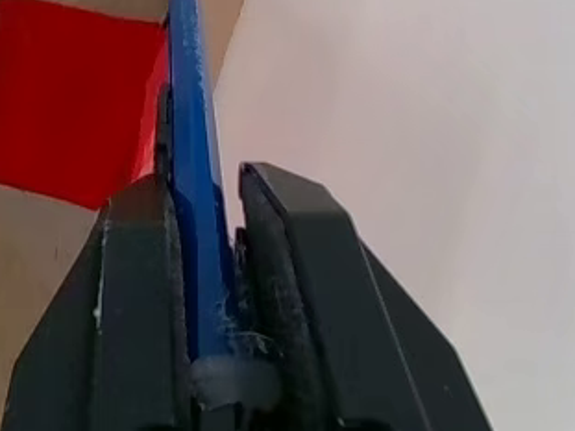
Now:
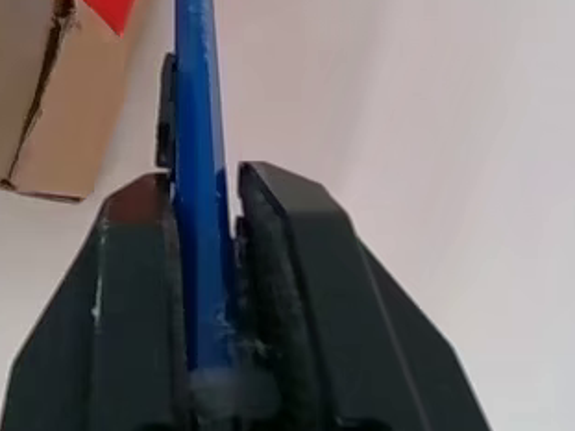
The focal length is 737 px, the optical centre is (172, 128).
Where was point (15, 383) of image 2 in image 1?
on the gripper
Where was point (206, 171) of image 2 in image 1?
on the gripper
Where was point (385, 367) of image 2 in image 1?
on the gripper
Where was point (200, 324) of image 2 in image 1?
on the gripper
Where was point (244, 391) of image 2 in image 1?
on the gripper
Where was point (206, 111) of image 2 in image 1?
on the gripper
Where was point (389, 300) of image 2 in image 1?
on the gripper
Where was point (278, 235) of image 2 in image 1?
on the gripper
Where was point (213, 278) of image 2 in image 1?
on the gripper
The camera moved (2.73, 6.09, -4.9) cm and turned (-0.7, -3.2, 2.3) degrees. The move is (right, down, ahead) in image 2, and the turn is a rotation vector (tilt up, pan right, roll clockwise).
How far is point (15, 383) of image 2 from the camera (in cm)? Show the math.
Match in image 1: it moves with the camera, so can't triangulate
Depth ≈ 6.2 cm
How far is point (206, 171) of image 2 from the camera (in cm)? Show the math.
Match in image 1: it moves with the camera, so can't triangulate
Depth ≈ 9.0 cm
